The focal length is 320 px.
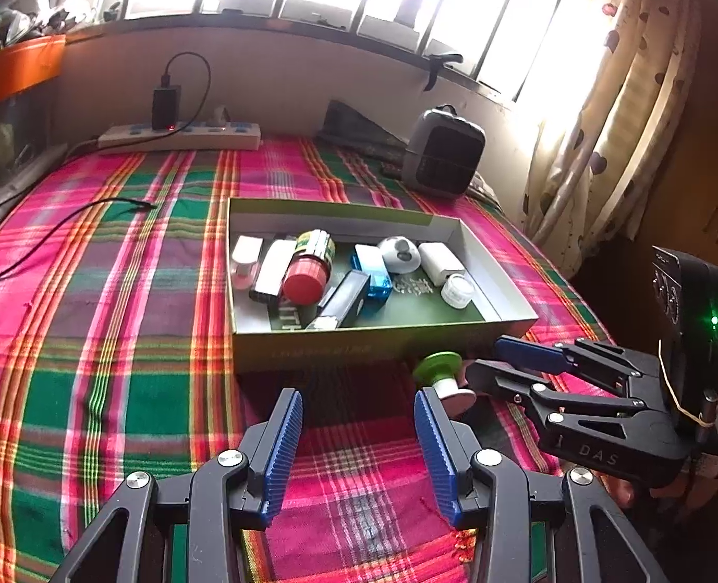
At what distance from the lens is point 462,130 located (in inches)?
16.34

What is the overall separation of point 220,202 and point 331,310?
0.634 feet

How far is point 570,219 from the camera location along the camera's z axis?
59.2 cm

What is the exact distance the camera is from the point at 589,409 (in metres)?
0.124

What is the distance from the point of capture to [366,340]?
0.182m

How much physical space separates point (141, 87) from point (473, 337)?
60.7 cm

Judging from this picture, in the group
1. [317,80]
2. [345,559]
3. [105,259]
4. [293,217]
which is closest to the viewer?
[345,559]

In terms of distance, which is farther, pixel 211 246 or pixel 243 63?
pixel 243 63

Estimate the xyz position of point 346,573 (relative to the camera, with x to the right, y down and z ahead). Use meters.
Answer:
(-0.005, 0.128, 0.105)

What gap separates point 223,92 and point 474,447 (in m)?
0.587

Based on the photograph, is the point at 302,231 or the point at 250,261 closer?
the point at 250,261

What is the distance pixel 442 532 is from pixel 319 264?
182 mm

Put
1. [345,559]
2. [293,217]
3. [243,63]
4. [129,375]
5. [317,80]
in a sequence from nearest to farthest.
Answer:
[345,559] < [129,375] < [293,217] < [243,63] < [317,80]

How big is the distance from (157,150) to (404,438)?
1.555 feet

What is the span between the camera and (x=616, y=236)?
795 mm

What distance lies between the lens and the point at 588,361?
0.172 m

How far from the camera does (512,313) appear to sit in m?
0.274

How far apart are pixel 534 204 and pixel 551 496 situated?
0.677m

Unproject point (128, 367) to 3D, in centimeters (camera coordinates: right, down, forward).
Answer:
(-13.3, 4.1, 14.7)

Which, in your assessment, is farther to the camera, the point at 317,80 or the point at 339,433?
the point at 317,80

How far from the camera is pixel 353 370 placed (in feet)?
0.644

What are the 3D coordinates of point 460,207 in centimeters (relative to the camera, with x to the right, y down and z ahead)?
(16.5, -13.9, 49.6)

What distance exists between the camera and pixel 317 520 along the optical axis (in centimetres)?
12.2
